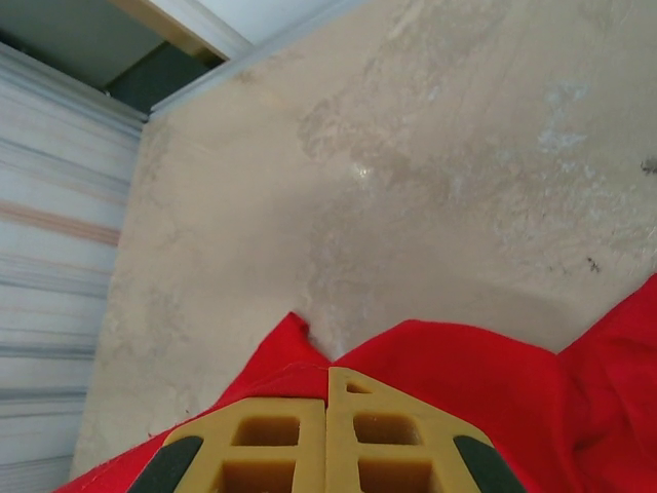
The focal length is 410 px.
Q: Check the photo: how much farther is the spot at pixel <43, 426> than the spot at pixel <639, 181>? Answer in cm. Write numbers in words.
A: Forty-three centimetres
Q: The spot at pixel <146, 388> nearer to the lens than the spot at pixel <67, 272>? (Y/N)
A: Y
Q: Which one is deeper in the image, the spot at pixel <293, 64> or the spot at pixel <487, 404>?
A: The spot at pixel <293, 64>
Q: Calculate the distance from the spot at pixel <580, 218> to the spot at pixel <487, 404>. Answer in cm. Write numbers in words.
A: Fourteen centimetres
Q: Distance from the spot at pixel <43, 426> to the spot at pixel <639, 181>? Answer in cm. Write numbers in words.
A: Eighty-nine centimetres
Q: Given 62 centimetres, is the spot at pixel <580, 218> nearer the camera than that? (Y/N)
A: Y
